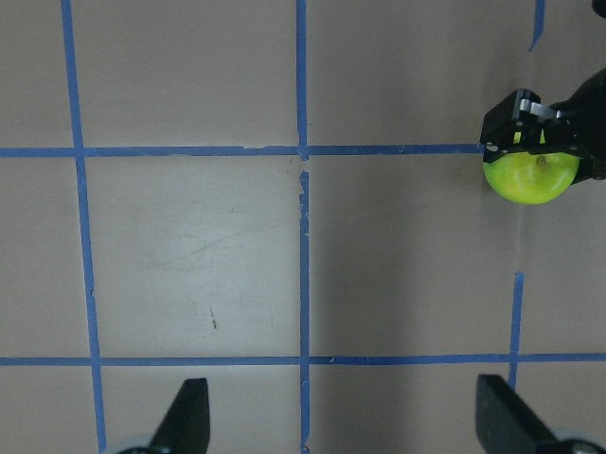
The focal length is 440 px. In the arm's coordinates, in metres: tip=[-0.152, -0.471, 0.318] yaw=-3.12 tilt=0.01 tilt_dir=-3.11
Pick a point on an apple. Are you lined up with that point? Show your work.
Apple: at (523, 177)
Going straight down, the gripper lands at: (316, 247)
Error right in the image ≈ 0.190 m
Error up in the image ≈ 0.073 m
Image right, in the arm's axes = (cos(yaw), sin(yaw)) = (cos(-3.12), sin(-3.12)) = (-1.000, -0.022)
Image up, in the arm's axes = (-sin(yaw), cos(yaw)) = (0.022, -1.000)
Move = error right × image right + error up × image up = 0.190 × (-1.000, -0.022) + 0.073 × (0.022, -1.000) = (-0.188, -0.077) m
New position = tip + move = (-0.152, -0.471) + (-0.188, -0.077) = (-0.340, -0.548) m
Length of the move = √((-0.188)² + (-0.077)²) = 0.203 m
Lined up (within 0.02 m)? 0.203 ≥ 0.02, so no
